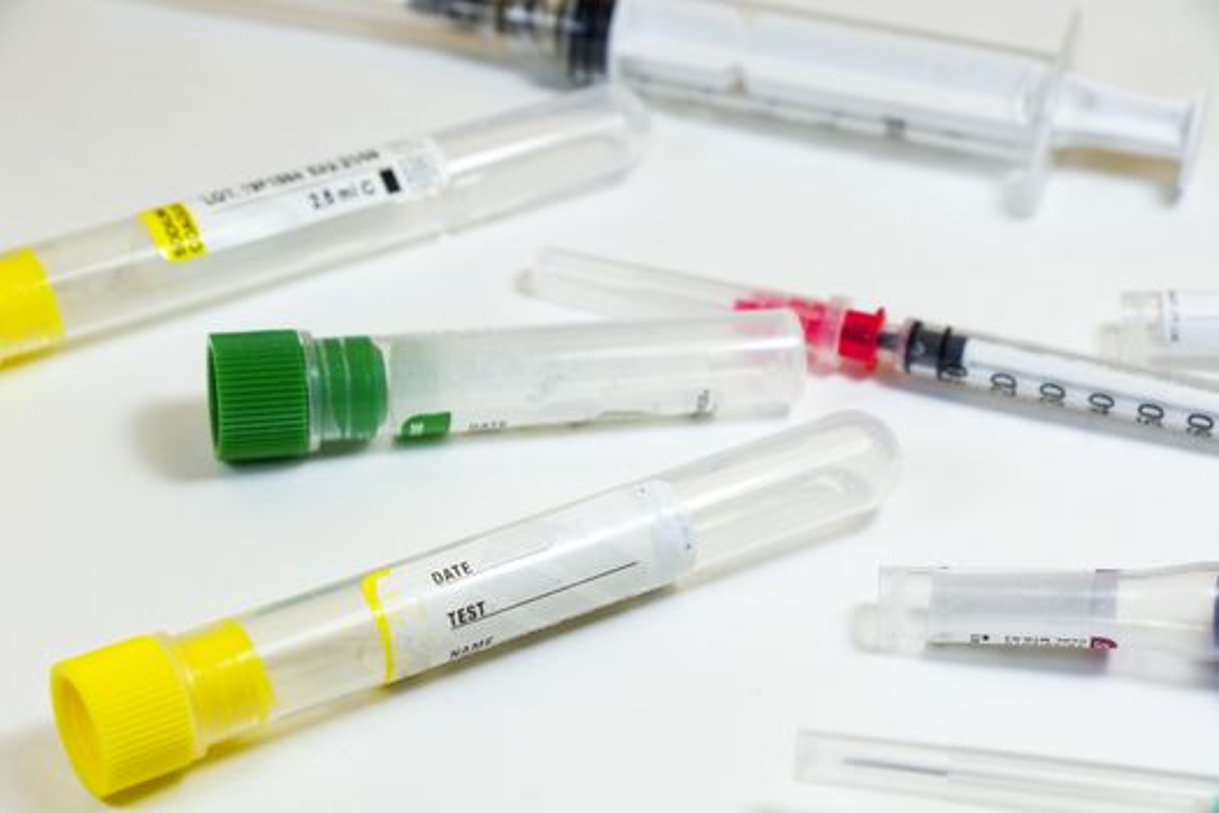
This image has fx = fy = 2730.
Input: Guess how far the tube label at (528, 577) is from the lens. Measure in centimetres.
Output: Roughly 29.2 cm.
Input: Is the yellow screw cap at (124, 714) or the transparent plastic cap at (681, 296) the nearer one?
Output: The yellow screw cap.
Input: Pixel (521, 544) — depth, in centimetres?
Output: Roughly 29.4 cm.
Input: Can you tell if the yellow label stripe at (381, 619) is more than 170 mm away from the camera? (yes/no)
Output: Yes.
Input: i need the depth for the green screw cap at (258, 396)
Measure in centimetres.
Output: Roughly 30.7 cm.
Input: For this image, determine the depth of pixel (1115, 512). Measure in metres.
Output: Roughly 0.315 m.
